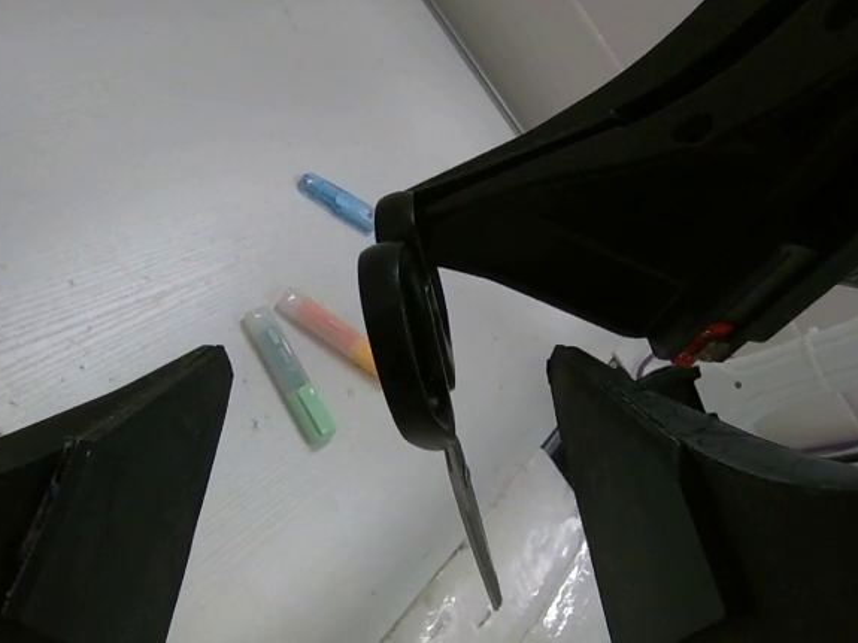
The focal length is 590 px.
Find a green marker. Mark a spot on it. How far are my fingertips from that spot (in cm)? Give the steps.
Where the fingertips would meet: at (388, 357), depth ≈ 14.9 cm
Green marker: at (312, 418), depth ≈ 45.1 cm
Forward = object depth − fingertip depth = 45.1 − 14.9 = 30.2 cm
Right of the fingertips ≈ -7.0 cm
Down from the fingertips ≈ 8.0 cm
Total distance = √(forward² + right² + down²) = √(30.2² + (-7.0)² + 8.0²) = 32.0 cm
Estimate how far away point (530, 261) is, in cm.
16.4
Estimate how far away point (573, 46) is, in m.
0.803
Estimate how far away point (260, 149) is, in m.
0.549
